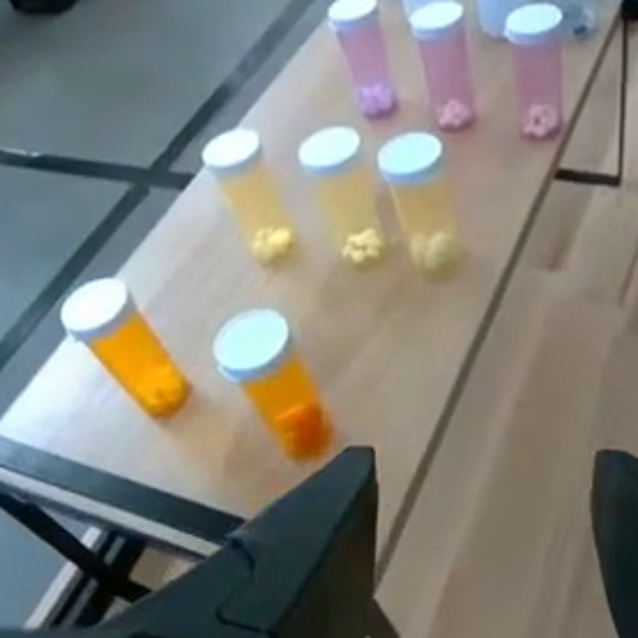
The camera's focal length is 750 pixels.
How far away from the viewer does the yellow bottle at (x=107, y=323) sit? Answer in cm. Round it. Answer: Maybe 27 centimetres.
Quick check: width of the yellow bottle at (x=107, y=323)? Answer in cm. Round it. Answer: 2 centimetres, roughly.
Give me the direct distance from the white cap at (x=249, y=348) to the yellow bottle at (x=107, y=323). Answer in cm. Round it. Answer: 6 centimetres or so.
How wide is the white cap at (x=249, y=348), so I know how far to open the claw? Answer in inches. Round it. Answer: Close to 1 inch.
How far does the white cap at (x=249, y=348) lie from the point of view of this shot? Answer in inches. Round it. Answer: I'd say 10 inches.
